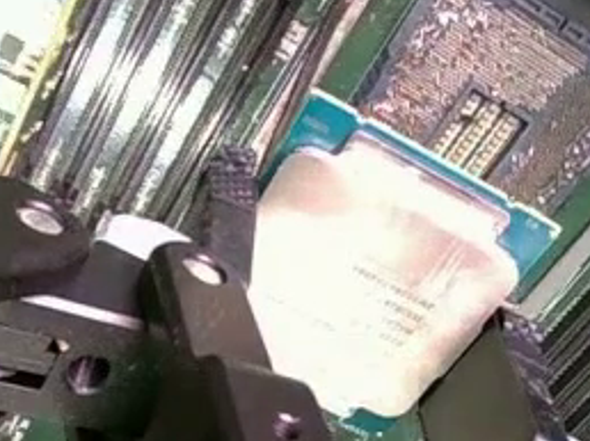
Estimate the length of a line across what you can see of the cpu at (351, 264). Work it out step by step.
Real size: about 4.1 cm
Endpoints: (256, 210), (475, 334)
Apparent size = sqrt((475 - 256)^2 + (334 - 210)^2) = 252 px
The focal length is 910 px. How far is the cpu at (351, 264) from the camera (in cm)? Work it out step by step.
Depth = focal length * real size / apparent size = 910 * 4.1 / 252 = 14.8 cm
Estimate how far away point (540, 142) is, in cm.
18.2
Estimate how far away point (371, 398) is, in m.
0.156
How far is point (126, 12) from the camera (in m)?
0.169
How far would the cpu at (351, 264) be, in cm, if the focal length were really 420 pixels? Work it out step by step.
Depth = focal length * real size / apparent size = 420 * 4.1 / 252 = 6.8 cm
